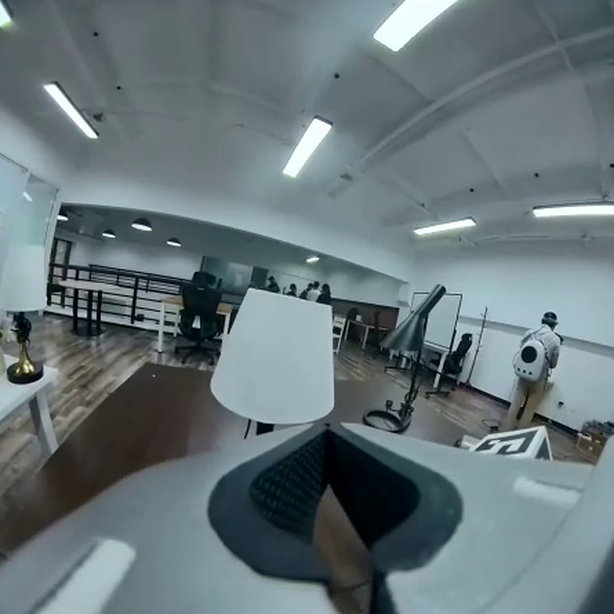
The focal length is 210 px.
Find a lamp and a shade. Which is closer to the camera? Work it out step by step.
Lamp: at (409, 337), depth ~ 64.5 cm
Shade: at (273, 374), depth ~ 27.3 cm
Comparison: 27.3 < 64.5
Answer: shade
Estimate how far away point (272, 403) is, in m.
0.266
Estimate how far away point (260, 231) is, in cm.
348.6
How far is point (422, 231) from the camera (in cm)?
332.7
